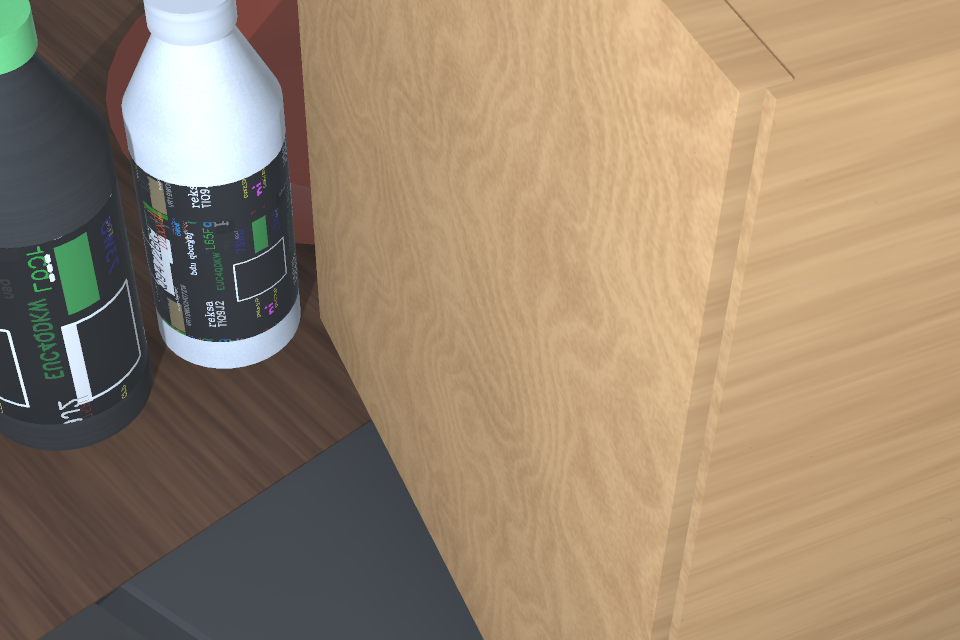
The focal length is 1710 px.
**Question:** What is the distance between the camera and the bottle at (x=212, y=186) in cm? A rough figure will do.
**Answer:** 59 cm

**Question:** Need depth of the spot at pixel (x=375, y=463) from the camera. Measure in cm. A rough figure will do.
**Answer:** 62 cm

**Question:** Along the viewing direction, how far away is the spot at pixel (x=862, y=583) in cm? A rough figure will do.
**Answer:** 43 cm

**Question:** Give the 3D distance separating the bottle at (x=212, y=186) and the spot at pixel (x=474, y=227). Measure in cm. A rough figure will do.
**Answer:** 16 cm

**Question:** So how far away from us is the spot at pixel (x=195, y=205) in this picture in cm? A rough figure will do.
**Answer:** 59 cm

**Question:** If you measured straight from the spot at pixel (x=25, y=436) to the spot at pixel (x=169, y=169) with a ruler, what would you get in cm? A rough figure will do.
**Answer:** 12 cm

